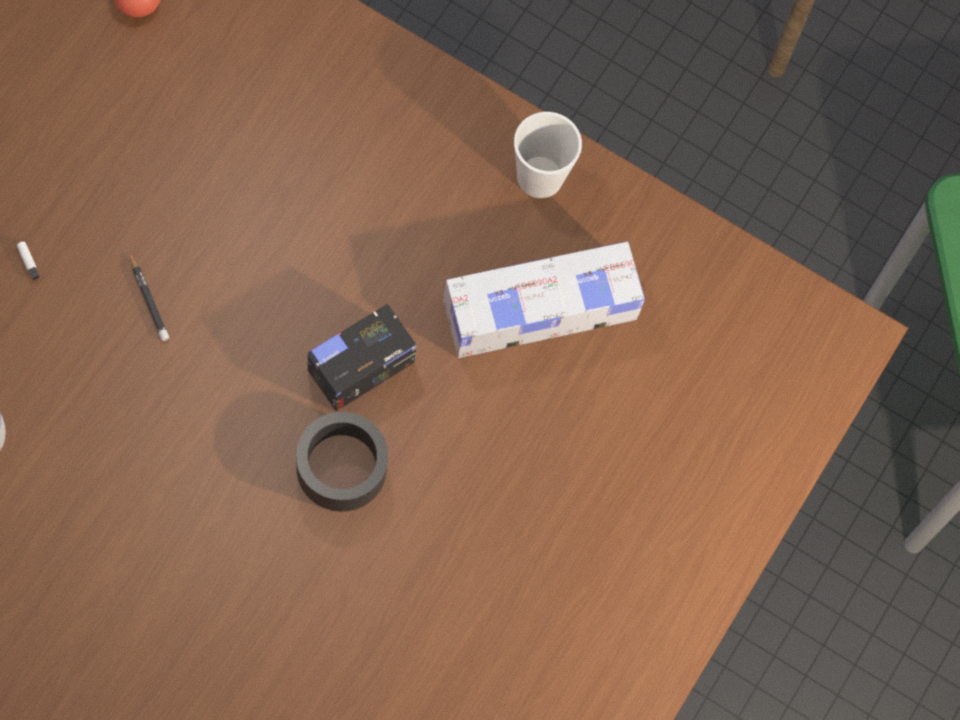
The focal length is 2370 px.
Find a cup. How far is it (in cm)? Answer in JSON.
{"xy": [545, 152], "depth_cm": 275.5}
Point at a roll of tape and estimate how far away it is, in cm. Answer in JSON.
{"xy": [339, 428], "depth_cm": 261.5}
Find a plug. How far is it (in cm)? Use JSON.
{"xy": [28, 260], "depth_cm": 267.1}
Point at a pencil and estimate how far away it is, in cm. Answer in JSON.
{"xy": [149, 300], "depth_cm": 266.8}
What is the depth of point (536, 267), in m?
2.650
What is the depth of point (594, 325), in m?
2.691
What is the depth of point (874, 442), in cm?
363.6
